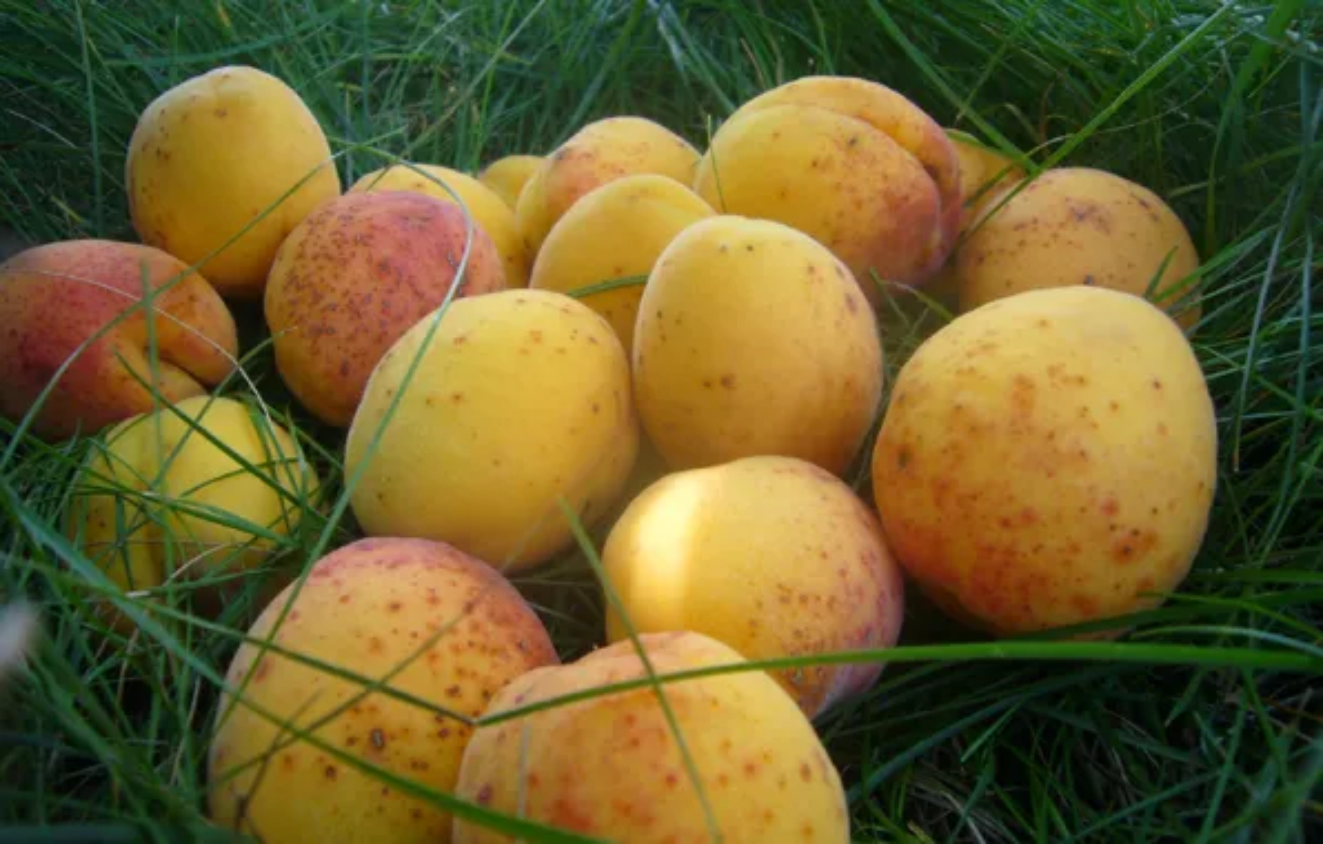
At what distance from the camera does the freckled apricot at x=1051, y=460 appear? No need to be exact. Approx. 24 cm
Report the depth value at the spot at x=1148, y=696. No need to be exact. Approx. 25 cm
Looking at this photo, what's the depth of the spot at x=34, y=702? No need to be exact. Approx. 21 cm
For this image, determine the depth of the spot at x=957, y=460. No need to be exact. Approx. 24 cm
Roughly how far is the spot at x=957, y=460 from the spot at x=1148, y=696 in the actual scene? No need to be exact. Approx. 4 cm
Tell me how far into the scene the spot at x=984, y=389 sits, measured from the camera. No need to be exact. Approx. 24 cm
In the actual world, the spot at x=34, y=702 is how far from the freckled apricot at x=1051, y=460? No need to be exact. Approx. 13 cm
